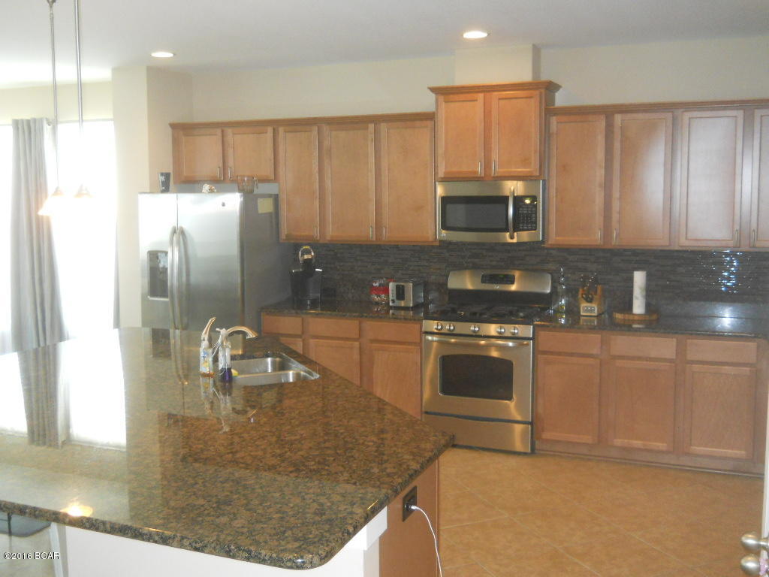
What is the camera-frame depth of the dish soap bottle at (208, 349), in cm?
390.4
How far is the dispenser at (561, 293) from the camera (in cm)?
577.7
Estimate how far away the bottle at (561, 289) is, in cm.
577.7
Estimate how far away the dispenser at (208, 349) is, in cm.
390.4
